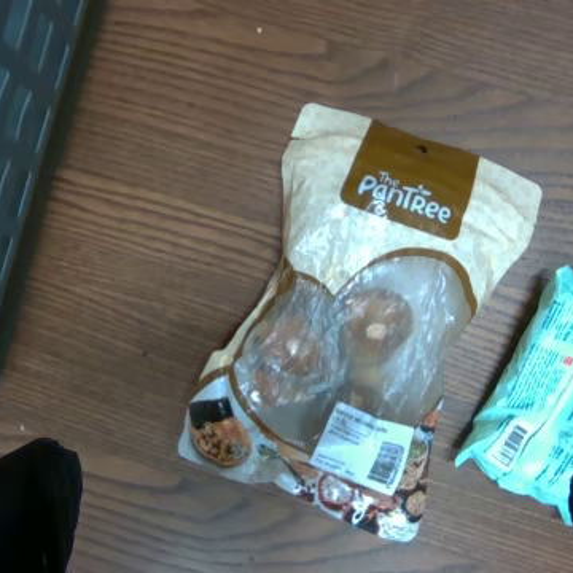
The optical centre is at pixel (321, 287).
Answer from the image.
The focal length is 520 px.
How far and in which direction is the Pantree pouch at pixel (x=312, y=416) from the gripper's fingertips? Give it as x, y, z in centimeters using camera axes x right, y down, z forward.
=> (-0.3, 3.5, 18.4)
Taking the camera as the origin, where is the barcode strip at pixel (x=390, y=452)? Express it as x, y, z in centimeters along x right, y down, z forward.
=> (3.7, 8.8, 27.6)
